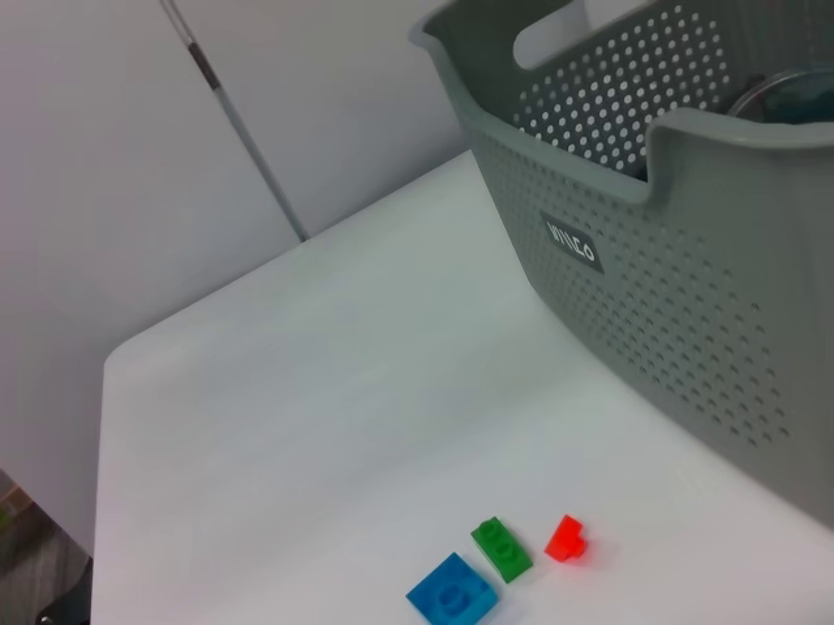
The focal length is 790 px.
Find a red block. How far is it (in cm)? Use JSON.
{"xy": [566, 538], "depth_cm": 36.5}
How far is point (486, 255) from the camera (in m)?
0.622
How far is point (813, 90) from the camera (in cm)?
44.6
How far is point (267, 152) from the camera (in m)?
0.744
